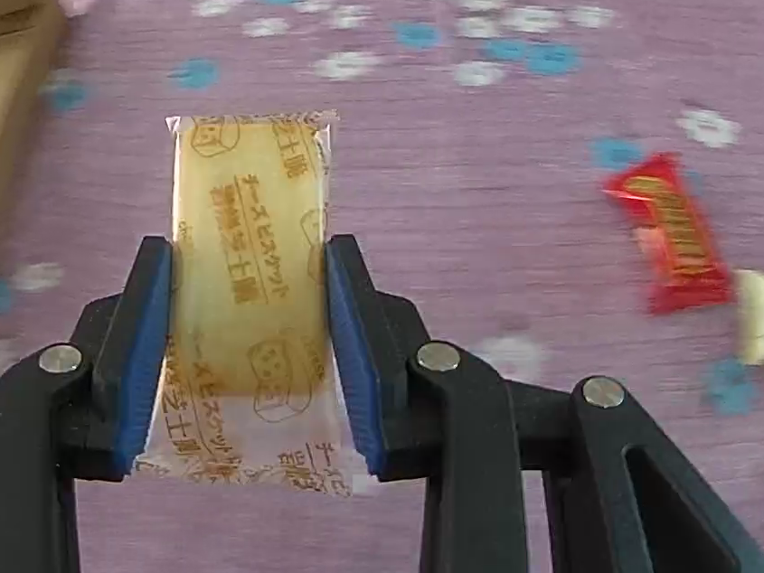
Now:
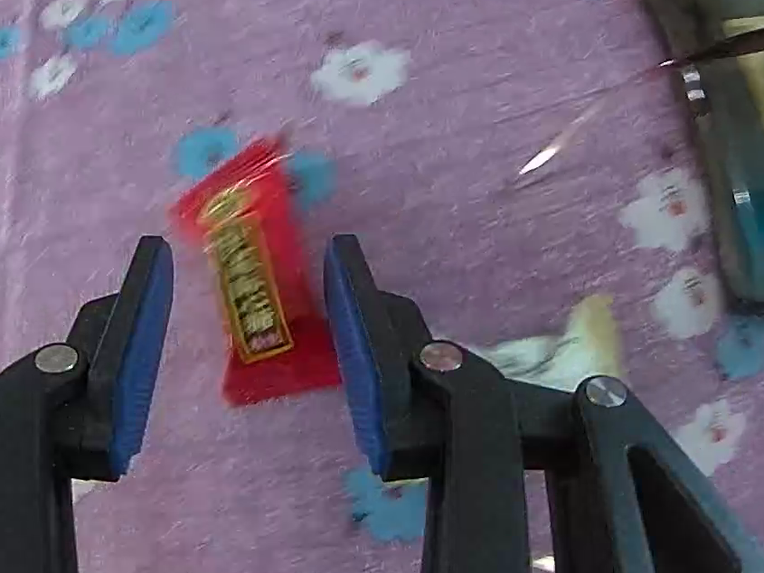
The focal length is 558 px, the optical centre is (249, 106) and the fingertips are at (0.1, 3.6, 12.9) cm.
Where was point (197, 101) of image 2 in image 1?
[605, 120]
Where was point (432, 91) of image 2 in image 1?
[746, 149]
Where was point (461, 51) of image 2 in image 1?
[761, 129]
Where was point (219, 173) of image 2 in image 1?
[635, 169]
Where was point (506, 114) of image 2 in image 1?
out of view
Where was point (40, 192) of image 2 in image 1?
[481, 155]
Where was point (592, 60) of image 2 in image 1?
out of view
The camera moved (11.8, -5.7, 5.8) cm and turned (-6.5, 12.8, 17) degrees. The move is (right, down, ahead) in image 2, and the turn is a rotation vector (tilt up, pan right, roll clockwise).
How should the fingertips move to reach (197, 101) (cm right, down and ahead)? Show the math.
Match in image 1: (605, 120)
Lens distortion: too large to triangulate
Depth by eye: about 18.1 cm
Right of the camera = (x - centre x) * depth / focal length = (197 - 249) * 18.1 / 558 = -1.7 cm
Down from the camera = (y - centre y) * depth / focal length = (101 - 106) * 18.1 / 558 = -0.2 cm
Offset = (right, down, depth) - fingertips = (-1.7, -0.2, 18.1) - (0.1, 3.6, 12.9) = (-1.8, -3.8, 5.2) cm
Would closing now pinch that exact spot? no
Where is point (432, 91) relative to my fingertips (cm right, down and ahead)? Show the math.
Match in image 1: (746, 149)
Lens distortion: too large to triangulate
Depth by eye: about 15.5 cm
Right of the camera: about 5.3 cm
Down from the camera: about -0.4 cm
Offset = (right, down, depth) - fingertips = (5.3, -0.4, 15.5) - (0.1, 3.6, 12.9) = (5.2, -4.0, 2.6) cm
Would closing now pinch that exact spot? no
